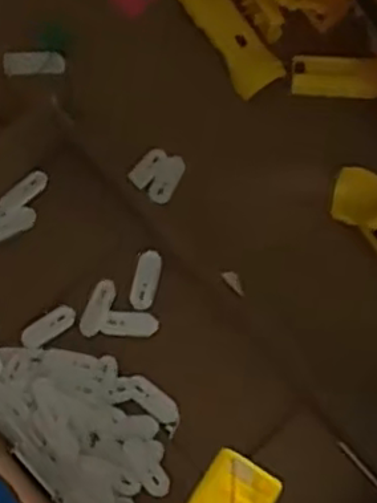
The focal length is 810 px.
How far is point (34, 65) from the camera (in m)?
0.75
